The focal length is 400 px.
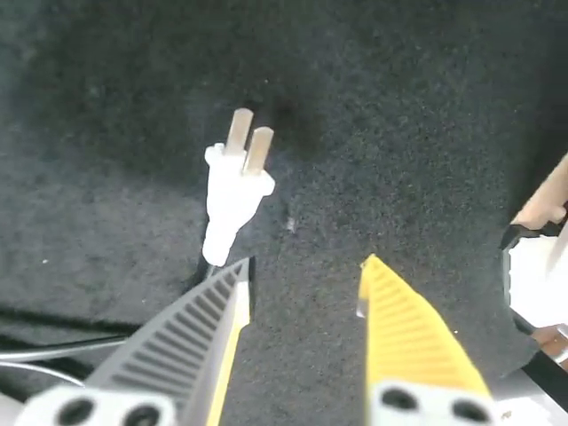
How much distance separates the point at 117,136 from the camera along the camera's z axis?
4.83 inches

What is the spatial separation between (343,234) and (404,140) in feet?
0.143

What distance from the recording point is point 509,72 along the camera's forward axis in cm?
15.1

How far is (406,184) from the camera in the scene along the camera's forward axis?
0.162 m

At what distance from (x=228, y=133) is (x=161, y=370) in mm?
74

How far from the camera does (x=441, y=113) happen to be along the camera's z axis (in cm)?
15.1

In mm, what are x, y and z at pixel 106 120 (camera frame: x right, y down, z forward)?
(-49, -26, 120)

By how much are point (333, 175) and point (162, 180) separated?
6.1 cm

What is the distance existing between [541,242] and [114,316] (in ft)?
0.638

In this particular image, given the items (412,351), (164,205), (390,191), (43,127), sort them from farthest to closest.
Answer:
(390,191)
(164,205)
(43,127)
(412,351)

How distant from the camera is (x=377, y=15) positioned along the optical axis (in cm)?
12.9

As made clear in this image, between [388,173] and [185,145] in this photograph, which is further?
[388,173]

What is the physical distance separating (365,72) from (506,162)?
0.266 ft

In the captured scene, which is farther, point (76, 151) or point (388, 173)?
point (388, 173)

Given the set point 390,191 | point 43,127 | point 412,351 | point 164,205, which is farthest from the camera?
point 390,191

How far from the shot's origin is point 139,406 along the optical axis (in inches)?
2.77

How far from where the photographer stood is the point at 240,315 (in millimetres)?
116

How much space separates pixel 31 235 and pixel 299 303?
0.343ft

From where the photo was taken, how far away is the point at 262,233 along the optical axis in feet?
0.503

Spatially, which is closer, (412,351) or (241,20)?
(412,351)

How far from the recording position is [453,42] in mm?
140

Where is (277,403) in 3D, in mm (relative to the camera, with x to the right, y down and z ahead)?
(1, 97, 200)

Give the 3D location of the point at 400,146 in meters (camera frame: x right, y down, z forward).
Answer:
(0.048, -0.023, 0.153)
